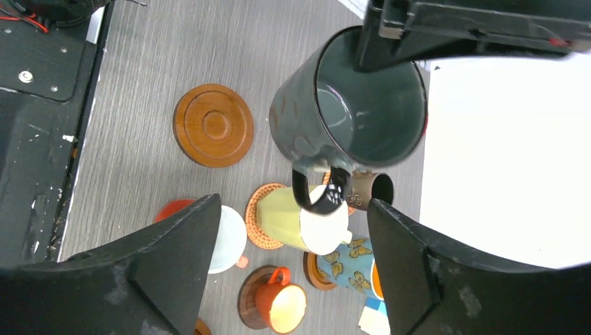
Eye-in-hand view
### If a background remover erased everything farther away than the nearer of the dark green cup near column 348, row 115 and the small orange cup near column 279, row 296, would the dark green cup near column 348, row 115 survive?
yes

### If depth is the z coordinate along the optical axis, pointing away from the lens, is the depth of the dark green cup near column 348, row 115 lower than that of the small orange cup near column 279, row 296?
yes

